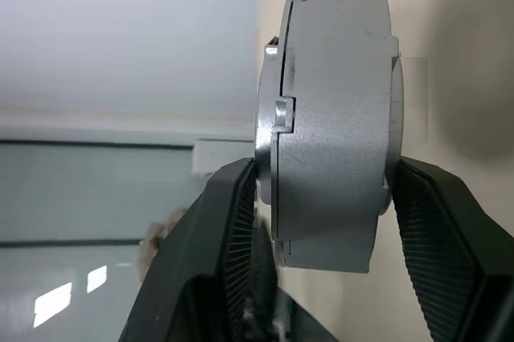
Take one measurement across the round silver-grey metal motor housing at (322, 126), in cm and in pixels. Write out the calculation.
Real size ≈ 3.7 cm
Edge pixels: (256, 122), (402, 131)
Apparent size = sqrt((402 - 256)^2 + (131 - 122)^2) = 146 px
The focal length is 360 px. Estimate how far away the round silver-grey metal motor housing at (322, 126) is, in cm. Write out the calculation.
Distance from the camera = focal length * real size / apparent size = 360 * 3.7 / 146 = 9.1 cm
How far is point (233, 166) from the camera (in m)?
0.092
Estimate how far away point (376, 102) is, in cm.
8.6
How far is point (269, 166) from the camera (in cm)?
9.3
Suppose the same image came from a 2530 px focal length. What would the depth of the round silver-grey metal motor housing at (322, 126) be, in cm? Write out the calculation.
Distance from the camera = focal length * real size / apparent size = 2530 * 3.7 / 146 = 64.1 cm
